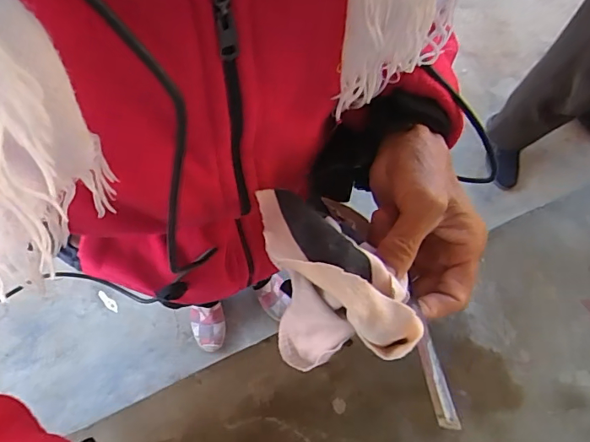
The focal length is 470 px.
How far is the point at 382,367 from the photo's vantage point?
1.239ft

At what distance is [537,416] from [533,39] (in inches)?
50.51

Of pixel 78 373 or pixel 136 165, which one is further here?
pixel 78 373

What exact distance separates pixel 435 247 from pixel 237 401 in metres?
0.193

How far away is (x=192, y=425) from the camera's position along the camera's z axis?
35.9 cm

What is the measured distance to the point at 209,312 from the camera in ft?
4.027

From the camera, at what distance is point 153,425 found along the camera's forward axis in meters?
0.357

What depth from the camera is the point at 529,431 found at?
362 millimetres

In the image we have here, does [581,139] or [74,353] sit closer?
[74,353]

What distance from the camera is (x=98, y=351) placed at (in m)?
1.241

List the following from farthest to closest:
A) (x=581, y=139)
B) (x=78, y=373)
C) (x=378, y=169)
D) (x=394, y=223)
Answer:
1. (x=581, y=139)
2. (x=78, y=373)
3. (x=378, y=169)
4. (x=394, y=223)

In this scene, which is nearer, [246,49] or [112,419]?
[246,49]

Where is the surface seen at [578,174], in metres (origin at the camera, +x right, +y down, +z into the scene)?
(0.756, -0.126, 1.310)

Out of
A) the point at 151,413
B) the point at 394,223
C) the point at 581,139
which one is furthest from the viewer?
the point at 581,139

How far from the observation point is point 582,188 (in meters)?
0.443

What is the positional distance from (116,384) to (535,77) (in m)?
1.250

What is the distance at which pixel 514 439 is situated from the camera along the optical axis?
1.178ft

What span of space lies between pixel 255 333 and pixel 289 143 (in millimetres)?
1053

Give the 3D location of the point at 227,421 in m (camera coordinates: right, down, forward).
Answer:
(-0.052, 0.155, 0.361)

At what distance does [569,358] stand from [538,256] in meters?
0.085

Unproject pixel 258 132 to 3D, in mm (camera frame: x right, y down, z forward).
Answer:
(-21, -51, 269)

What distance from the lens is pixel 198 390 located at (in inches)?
14.44

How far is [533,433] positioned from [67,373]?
119.8cm
